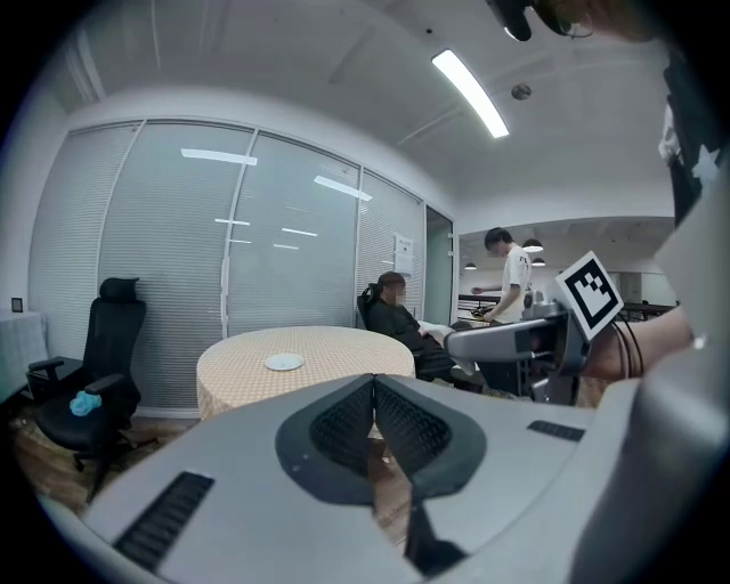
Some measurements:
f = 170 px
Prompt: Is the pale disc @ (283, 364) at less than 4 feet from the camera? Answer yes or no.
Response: yes

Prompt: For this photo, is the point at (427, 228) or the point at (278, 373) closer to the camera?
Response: the point at (278, 373)

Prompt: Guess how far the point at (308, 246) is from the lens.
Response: 4.4 feet

